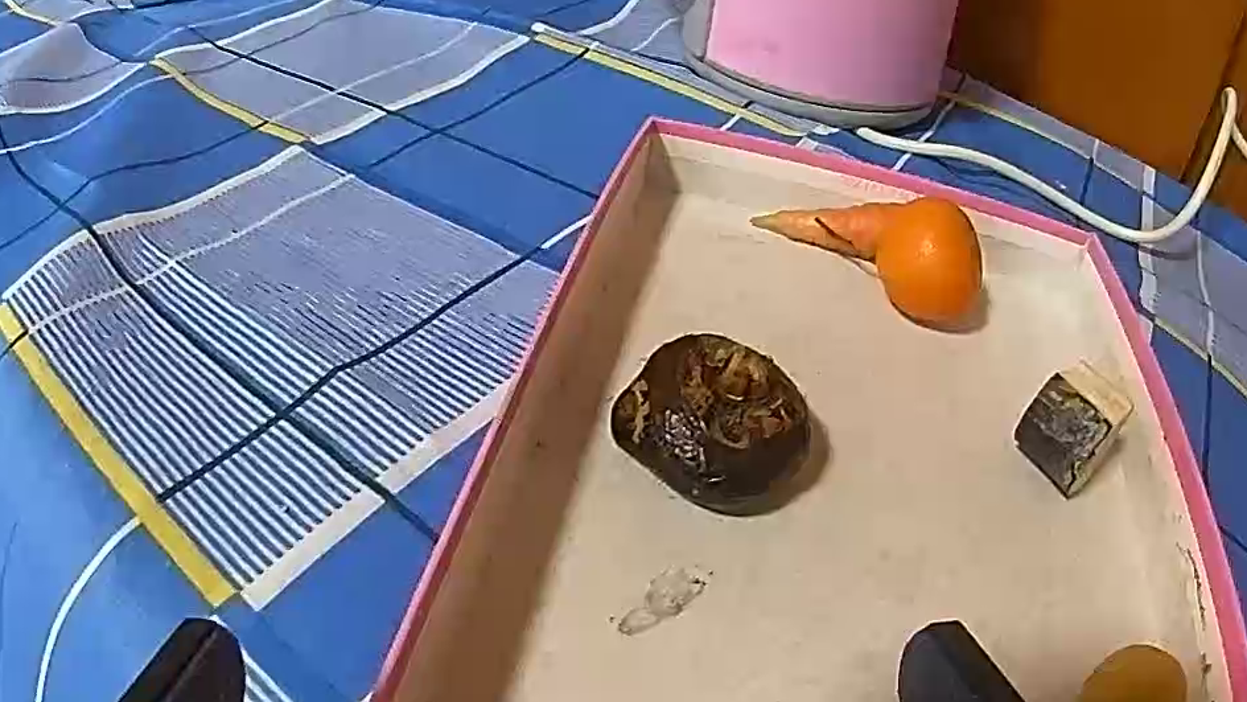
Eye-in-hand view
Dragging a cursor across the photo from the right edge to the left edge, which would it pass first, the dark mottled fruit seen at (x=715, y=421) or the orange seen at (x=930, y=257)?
The orange
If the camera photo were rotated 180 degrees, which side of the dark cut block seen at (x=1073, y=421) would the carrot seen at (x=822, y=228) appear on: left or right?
Right
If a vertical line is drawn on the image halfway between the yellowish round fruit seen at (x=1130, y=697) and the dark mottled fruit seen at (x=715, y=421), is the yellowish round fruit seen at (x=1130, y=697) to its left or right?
Right
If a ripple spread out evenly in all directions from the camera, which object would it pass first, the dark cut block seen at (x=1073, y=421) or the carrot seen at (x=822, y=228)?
The dark cut block
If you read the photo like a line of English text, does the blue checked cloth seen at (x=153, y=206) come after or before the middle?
Before
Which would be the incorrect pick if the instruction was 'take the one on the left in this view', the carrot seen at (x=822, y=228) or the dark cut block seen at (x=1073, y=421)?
The dark cut block
